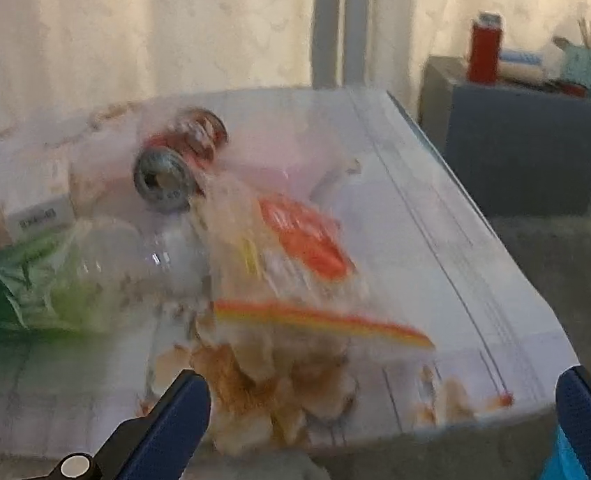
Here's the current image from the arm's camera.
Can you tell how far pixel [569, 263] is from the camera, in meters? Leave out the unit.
0.926

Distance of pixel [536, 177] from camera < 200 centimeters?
yes

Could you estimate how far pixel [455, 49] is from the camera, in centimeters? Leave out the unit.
112.4

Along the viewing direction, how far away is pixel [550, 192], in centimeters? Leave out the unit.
104.7

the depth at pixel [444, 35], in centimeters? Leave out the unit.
109.5

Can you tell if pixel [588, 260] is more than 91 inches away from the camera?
no

